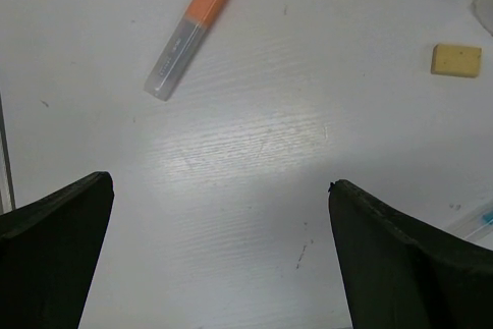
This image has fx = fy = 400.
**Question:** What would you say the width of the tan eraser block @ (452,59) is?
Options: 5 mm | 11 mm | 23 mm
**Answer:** 23 mm

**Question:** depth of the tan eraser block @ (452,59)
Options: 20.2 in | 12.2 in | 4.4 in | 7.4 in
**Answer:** 12.2 in

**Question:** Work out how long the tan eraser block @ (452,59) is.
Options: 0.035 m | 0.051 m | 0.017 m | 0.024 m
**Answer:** 0.035 m

